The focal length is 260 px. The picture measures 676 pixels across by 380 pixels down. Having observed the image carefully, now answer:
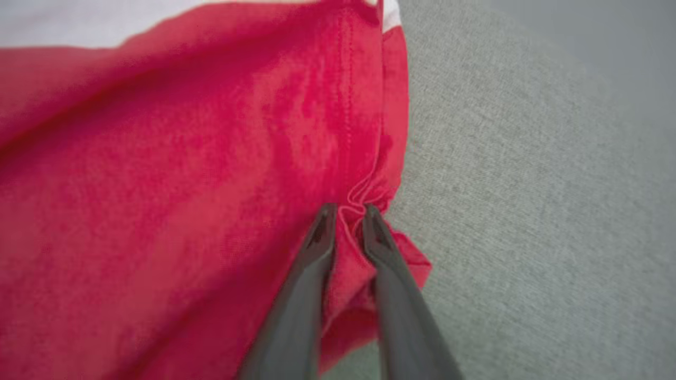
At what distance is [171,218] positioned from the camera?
0.090 meters

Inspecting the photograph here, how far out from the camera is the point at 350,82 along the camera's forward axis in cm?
10.9

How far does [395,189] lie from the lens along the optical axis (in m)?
0.104

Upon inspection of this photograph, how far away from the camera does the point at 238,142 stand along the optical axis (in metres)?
0.099

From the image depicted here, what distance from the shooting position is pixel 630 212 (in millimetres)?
125

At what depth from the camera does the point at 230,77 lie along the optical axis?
0.341 ft

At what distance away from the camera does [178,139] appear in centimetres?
9.6

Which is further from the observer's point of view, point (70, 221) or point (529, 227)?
point (529, 227)

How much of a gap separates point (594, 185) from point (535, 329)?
0.078 metres

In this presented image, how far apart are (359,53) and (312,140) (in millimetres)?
45

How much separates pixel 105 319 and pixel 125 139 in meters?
0.062

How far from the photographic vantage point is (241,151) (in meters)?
0.099

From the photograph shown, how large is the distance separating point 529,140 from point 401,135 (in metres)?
0.066

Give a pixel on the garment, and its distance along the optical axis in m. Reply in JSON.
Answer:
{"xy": [211, 184], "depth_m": 0.095}

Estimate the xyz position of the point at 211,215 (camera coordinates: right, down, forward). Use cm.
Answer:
(-4.5, 0.9, 9.2)

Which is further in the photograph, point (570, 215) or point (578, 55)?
point (578, 55)

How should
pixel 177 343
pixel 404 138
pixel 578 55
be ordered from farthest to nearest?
pixel 578 55 > pixel 404 138 > pixel 177 343

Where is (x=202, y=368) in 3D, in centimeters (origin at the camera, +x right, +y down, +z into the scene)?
(-4.3, 5.7, 8.2)
